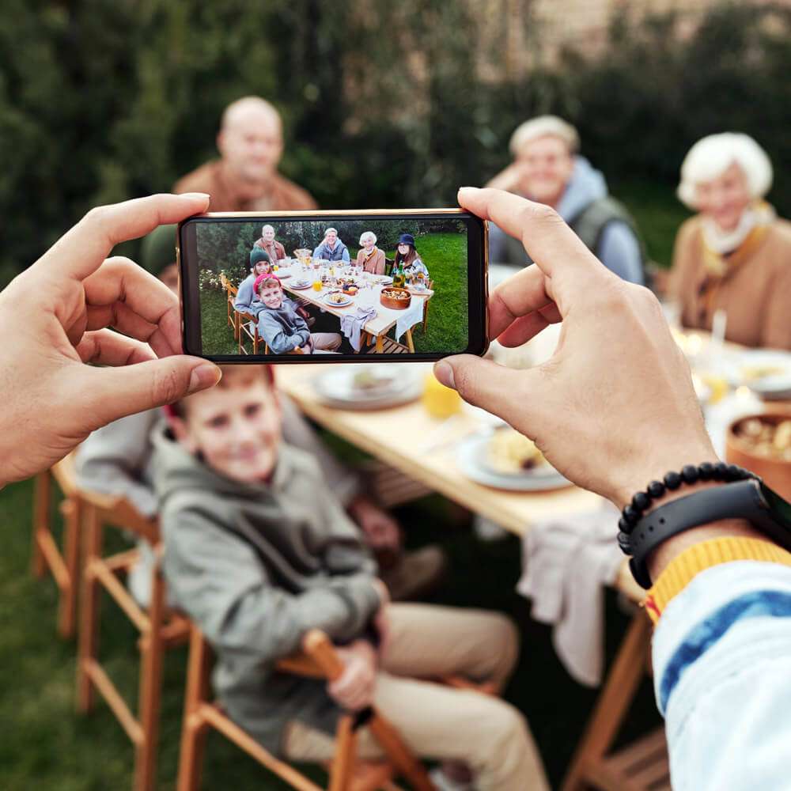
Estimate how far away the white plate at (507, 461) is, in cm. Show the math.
Opposite edges: (459, 450), (571, 483)
Physical size: about 27.3 cm
Size in pixels = sqrt((571 - 459)^2 + (483 - 450)^2) = 117 px
Focal length: about 850 px
Distance = focal length * physical size / size in pixels = 850 * 27.3 / 117 = 198.3 cm
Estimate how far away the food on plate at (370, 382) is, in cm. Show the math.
Opposite edges: (353, 376), (393, 382)
Physical size: about 12.7 cm
Size in pixels = sqrt((393 - 353)^2 + (382 - 376)^2) = 40 px
Distance = focal length * physical size / size in pixels = 850 * 12.7 / 40 = 269.9 cm
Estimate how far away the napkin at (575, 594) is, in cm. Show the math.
Opposite edges: (604, 502), (572, 677)
Physical size: about 38.3 cm
Size in pixels = sqrt((604 - 572)^2 + (677 - 502)^2) = 178 px
Distance = focal length * physical size / size in pixels = 850 * 38.3 / 178 = 182.9 cm
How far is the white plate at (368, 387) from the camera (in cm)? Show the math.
Opposite edges: (312, 387), (423, 385)
Physical size: about 34.6 cm
Size in pixels = sqrt((423 - 312)^2 + (387 - 385)^2) = 111 px
Distance = focal length * physical size / size in pixels = 850 * 34.6 / 111 = 265.0 cm
